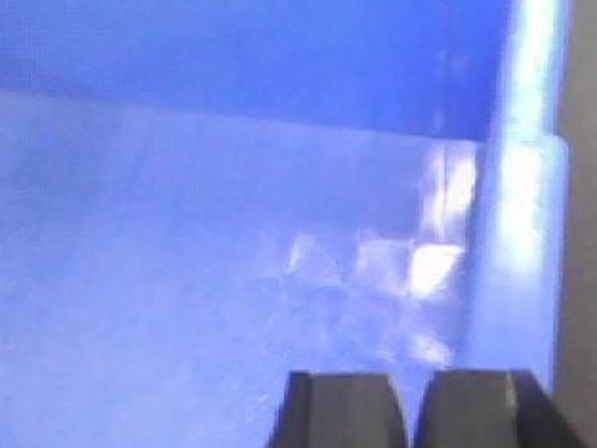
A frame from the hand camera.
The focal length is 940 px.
1. What's the camera depth reading for the surface at x=298, y=143, in cm? Reply in plain English.
45.4 centimetres.
2. Give the depth of the surface at x=197, y=214 relative to the camera. Measure in cm. Reply in plain English.
About 44.2 centimetres from the camera.
3. Camera distance of the surface at x=145, y=115, in cm? Reply in plain English.
I'd say 47.3 centimetres.
4. Let me know the depth of the surface at x=348, y=128. Measure in cm. Reply in plain English.
45.5 centimetres or so.
5. Judge whether the surface at x=164, y=187 lies more than 20 centimetres away from the camera.
yep
6. Can you tell how far the surface at x=576, y=267 is from the camera, in cm? Reply in plain English.
I'd say 41.7 centimetres.
7. From where this photo was taken, how far away is the surface at x=445, y=418, in cm? Reply in plain English.
Looks like 10.2 centimetres.
